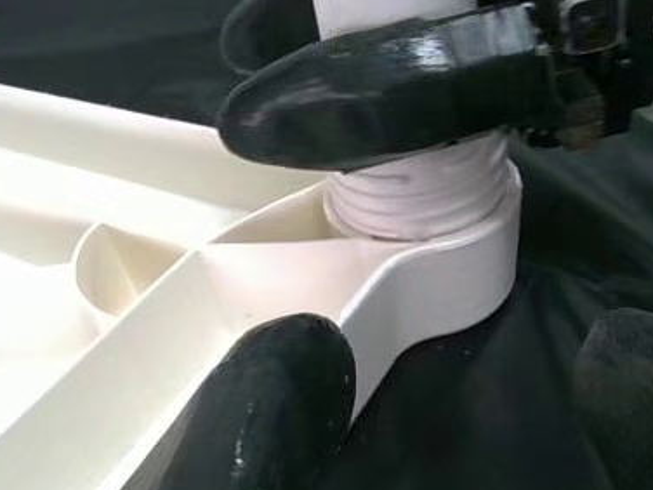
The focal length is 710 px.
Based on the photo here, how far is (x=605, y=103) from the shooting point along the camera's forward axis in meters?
0.145

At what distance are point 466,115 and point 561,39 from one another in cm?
2.4

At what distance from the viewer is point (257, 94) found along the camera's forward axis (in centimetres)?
13.4

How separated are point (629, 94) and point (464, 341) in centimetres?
8.1

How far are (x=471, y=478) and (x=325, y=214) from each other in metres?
0.074

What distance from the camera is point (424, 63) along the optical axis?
126 millimetres

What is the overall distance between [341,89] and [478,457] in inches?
3.64

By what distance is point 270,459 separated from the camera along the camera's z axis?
0.066 m

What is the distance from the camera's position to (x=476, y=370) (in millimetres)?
185

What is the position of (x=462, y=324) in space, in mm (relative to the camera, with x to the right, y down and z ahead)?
(35, 21, 182)

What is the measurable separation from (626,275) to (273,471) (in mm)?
170

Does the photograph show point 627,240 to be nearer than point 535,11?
No

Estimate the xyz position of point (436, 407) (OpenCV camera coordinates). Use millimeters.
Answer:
(28, 42, 177)

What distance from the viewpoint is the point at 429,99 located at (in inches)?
5.00

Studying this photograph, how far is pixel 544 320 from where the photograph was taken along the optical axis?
0.197 metres

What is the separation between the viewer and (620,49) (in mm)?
136

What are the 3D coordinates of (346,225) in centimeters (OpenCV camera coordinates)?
(0.5, -0.5, 17.3)

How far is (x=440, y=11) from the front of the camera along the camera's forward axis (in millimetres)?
144
